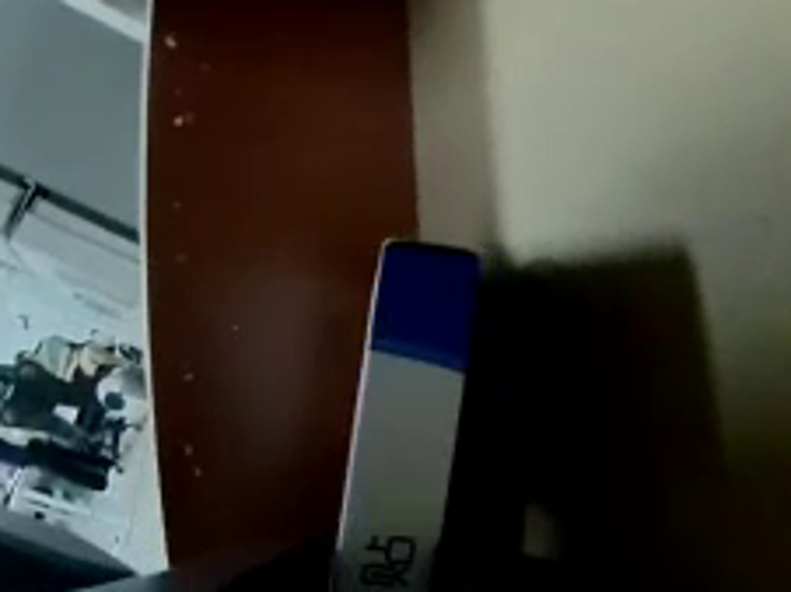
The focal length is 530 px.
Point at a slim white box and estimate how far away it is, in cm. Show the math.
Pixel: (411, 436)
Edge pixels: (341, 527), (438, 541)
Span in the image = sqrt((438 - 341)**2 + (541 - 527)**2) = 98 px
Physical span ~ 2.0 cm
Distance = focal length * physical span / span in the image = 530 * 2.0 / 98 = 10.8 cm
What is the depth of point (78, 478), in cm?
340.3
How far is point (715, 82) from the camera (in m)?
0.098
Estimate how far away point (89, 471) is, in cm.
343.3
